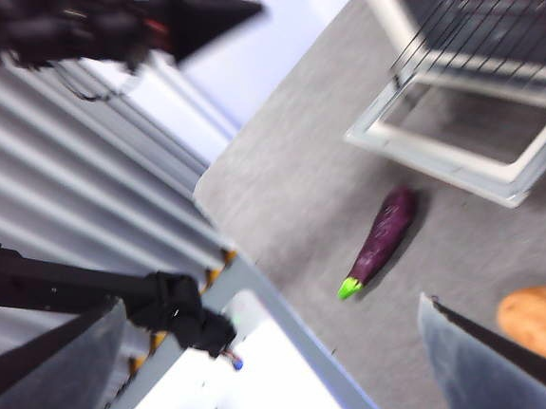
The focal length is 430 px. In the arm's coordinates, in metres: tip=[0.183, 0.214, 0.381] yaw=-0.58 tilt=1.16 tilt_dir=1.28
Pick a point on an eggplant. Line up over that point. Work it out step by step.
Eggplant: at (384, 238)
Where the gripper would land: below the picture
Offset right in the picture ≈ -0.049 m
Offset up in the picture ≈ 0.272 m
Picture right, in the arm's axes = (cos(yaw), sin(yaw)) = (cos(-0.58), sin(-0.58)) = (0.836, -0.548)
Picture up, in the arm's axes = (-sin(yaw), cos(yaw)) = (0.548, 0.836)
Move = offset right * picture right + offset up * picture up = -0.049 * (0.836, -0.548) + 0.272 * (0.548, 0.836) = (0.108, 0.254) m
Target = tip + move = (0.183, 0.214) + (0.108, 0.254) = (0.291, 0.468) m
Distance to move = sqrt(0.108^2 + 0.254^2) = 0.276 m
Lined up before the move (within 0.02 m)? 0.276 >= 0.02, so no
